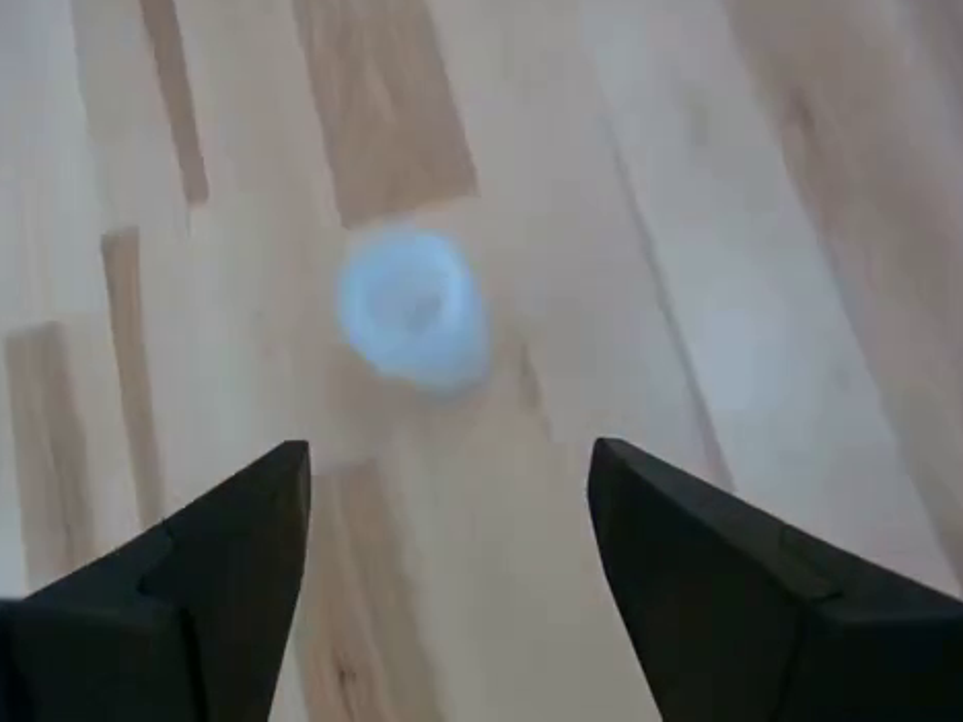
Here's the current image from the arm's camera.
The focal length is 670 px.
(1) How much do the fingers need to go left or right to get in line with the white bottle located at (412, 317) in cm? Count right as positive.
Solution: -0.6
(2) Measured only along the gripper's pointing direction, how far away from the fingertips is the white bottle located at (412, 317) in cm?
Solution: 4.4
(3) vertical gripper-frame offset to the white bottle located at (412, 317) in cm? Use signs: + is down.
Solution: -1.2
